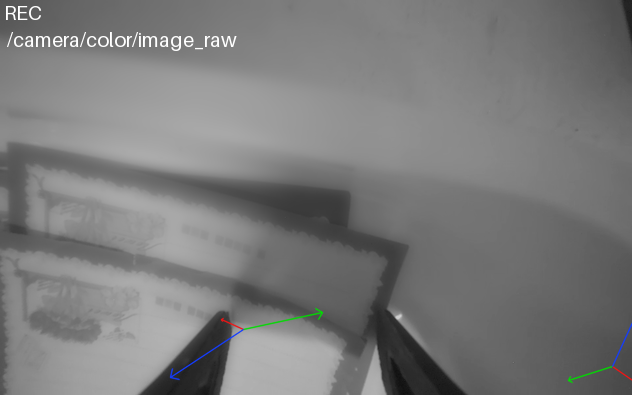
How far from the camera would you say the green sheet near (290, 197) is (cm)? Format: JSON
{"result_cm": 9.7}
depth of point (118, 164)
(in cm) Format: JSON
{"result_cm": 9.6}
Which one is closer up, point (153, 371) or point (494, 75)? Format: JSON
{"result": "point (494, 75)"}
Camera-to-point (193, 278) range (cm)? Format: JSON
{"result_cm": 10.5}
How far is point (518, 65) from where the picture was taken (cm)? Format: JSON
{"result_cm": 8.9}
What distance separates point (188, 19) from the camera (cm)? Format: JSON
{"result_cm": 8.9}
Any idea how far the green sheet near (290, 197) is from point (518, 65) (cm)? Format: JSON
{"result_cm": 10.5}
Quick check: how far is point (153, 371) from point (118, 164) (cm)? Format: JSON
{"result_cm": 9.9}
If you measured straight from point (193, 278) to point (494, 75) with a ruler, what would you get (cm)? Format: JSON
{"result_cm": 15.4}
